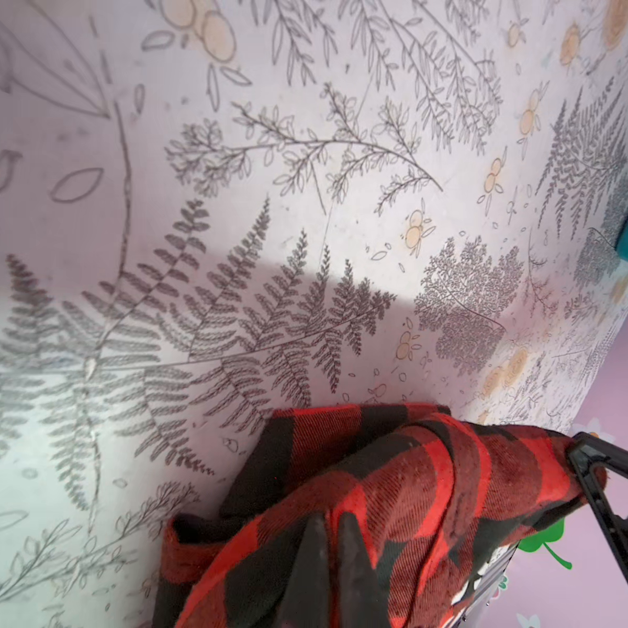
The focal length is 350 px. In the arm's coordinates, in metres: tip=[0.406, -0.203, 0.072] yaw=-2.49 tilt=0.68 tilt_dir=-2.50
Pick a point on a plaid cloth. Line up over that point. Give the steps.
Plaid cloth: at (373, 502)
Going straight down, the gripper lands at: (231, 407)
Error right in the picture ≈ 0.024 m
Error up in the picture ≈ -0.016 m
Picture right, in the arm's axes = (cos(yaw), sin(yaw)) = (cos(-2.49), sin(-2.49)) = (-0.795, -0.606)
Picture up, in the arm's axes = (-sin(yaw), cos(yaw)) = (0.606, -0.795)
Move = error right × picture right + error up × picture up = 0.024 × (-0.795, -0.606) + (-0.016) × (0.606, -0.795) = (-0.029, -0.002) m
New position = tip + move = (0.406, -0.203) + (-0.029, -0.002) = (0.377, -0.205) m
Distance to move = √((-0.029)² + (-0.002)²) = 0.029 m
Lined up before the move (within 0.02 m)? 0.029 ≥ 0.02, so no
